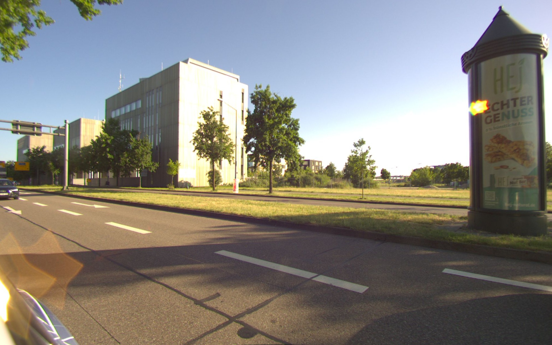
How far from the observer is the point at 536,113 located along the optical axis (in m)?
6.30

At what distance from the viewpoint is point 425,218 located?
841 cm

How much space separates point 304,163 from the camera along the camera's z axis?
1146 inches

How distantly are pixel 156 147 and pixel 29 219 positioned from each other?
5142 cm

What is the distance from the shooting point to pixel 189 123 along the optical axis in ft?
184

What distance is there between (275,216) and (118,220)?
223 inches

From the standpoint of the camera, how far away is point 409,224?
7.31 meters

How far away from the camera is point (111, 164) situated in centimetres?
5242

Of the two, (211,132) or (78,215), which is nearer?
(78,215)

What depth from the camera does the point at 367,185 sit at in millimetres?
62591

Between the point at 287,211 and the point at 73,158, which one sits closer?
the point at 287,211

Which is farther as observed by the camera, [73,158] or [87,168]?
[73,158]

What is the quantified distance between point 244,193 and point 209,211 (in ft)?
79.7

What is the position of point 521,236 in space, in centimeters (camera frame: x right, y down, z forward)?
(532, 134, 609)

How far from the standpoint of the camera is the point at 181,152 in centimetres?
5466

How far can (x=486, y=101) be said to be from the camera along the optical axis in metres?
6.72

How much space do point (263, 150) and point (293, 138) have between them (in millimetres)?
4187

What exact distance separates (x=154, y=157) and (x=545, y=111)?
203 feet

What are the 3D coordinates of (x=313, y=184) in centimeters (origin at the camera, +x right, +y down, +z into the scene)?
(880, 261, 6036)

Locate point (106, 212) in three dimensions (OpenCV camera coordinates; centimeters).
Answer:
(-744, 178, 1293)

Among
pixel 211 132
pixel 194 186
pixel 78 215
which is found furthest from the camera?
pixel 194 186

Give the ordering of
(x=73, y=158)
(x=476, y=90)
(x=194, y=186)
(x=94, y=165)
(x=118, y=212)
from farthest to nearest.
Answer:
1. (x=73, y=158)
2. (x=94, y=165)
3. (x=194, y=186)
4. (x=118, y=212)
5. (x=476, y=90)

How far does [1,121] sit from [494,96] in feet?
116
